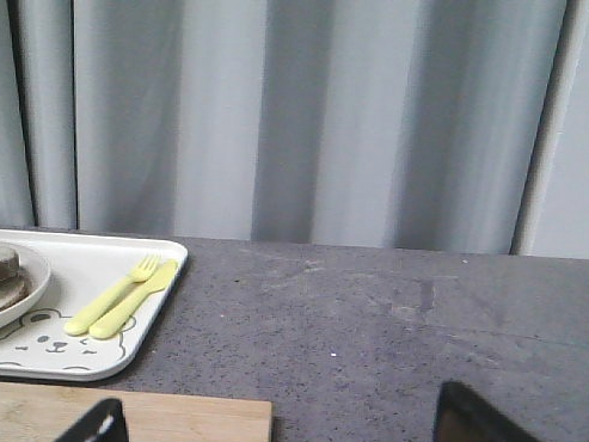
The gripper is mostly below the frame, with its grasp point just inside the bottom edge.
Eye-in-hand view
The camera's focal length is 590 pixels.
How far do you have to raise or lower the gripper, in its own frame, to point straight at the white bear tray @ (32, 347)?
16.3 centimeters down
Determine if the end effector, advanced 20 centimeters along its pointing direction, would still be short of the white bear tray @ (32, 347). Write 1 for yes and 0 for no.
1
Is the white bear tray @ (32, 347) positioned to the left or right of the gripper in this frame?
left
